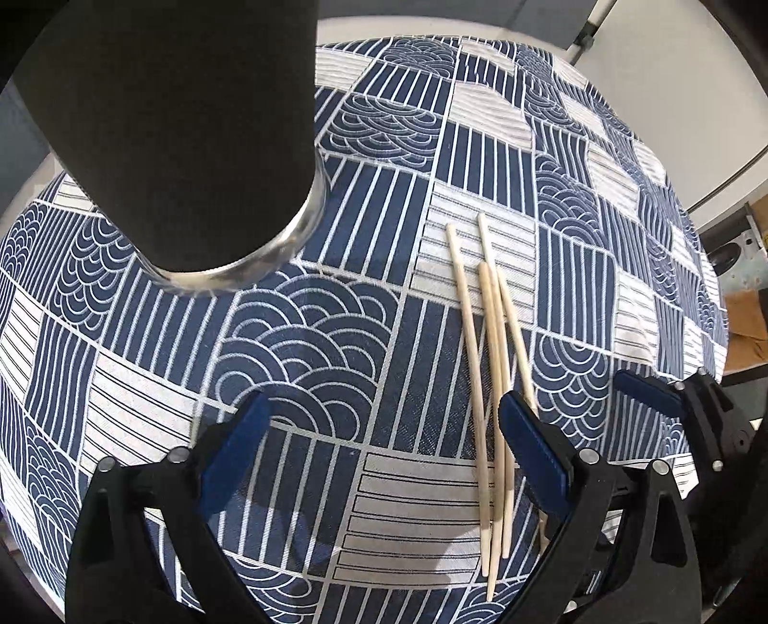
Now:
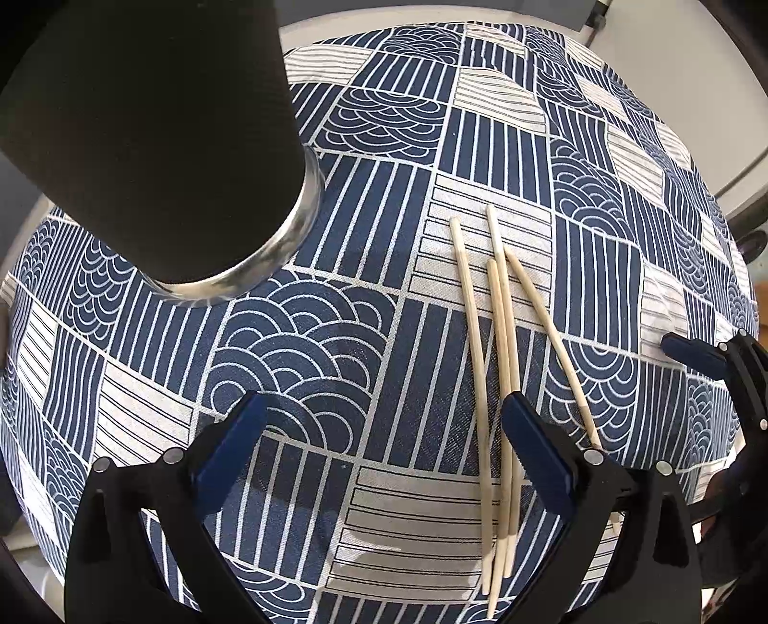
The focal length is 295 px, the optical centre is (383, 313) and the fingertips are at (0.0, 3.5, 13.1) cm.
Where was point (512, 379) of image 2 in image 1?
[502, 372]
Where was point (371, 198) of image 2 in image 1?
[374, 201]
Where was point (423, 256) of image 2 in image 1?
[422, 256]
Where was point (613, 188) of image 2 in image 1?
[591, 202]
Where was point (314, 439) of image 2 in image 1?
[322, 427]
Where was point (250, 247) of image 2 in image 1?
[262, 240]
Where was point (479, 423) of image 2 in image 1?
[474, 410]
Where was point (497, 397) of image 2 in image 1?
[490, 386]
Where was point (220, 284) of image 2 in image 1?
[223, 277]
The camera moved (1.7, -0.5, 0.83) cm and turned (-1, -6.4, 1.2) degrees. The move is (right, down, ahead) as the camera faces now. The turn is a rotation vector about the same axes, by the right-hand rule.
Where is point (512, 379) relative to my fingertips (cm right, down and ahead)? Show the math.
Same point in image 1: (502, 372)
Lens distortion: small
Without the rotation = (502, 372) rotated by (1, 6.4, -1.2) degrees = (543, 367)
Shift in x = 543 - 512 = 31 px
Pixels from centre = 543 - 383 = 160 px
Depth = (focal length * move right - pixels from centre * move ahead) / shift = (295 * 1.7 - 160 * 0.83) / 31 = (501.5 - 132.8) / 31 = 368.7 / 31 = 11.9 cm
Right of the camera ~ 5.7 cm
Down from the camera ~ 2.9 cm
From the fingertips = (right, down, depth) - fingertips = (5.7, 2.9, 11.9) - (0.0, 3.5, 13.1) = (5.7, -0.6, -1.2) cm
Would closing now pinch that exact spot? no
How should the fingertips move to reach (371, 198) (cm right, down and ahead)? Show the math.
Same point in image 1: (374, 201)
Lens distortion: small
Without the rotation = (374, 201) rotated by (1, 6.4, -1.2) degrees = (405, 195)
Shift in x = 405 - 371 = 34 px
Pixels from centre = 405 - 383 = 22 px
Depth = (focal length * move right - pixels from centre * move ahead) / shift = (295 * 1.7 - 22 * 0.83) / 34 = (501.5 - 18.26) / 34 = 483.24 / 34 = 14.2 cm
Right of the camera ~ -0.6 cm
Down from the camera ~ -5.8 cm
From the fingertips = (right, down, depth) - fingertips = (-0.6, -5.8, 14.2) - (0.0, 3.5, 13.1) = (-0.6, -9.3, 1.1) cm
Would closing now pinch that exact spot? no
